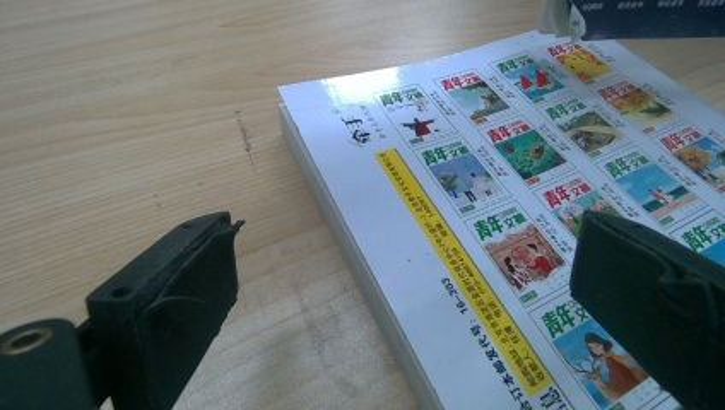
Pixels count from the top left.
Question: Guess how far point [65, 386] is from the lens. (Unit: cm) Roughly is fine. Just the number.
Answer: 5

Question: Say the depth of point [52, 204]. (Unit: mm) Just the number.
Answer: 155

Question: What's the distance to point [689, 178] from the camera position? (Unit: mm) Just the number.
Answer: 148

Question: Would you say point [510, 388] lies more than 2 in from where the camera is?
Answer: Yes.

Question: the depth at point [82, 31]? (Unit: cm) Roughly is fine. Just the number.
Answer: 22

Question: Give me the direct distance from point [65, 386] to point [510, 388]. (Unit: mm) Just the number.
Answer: 100

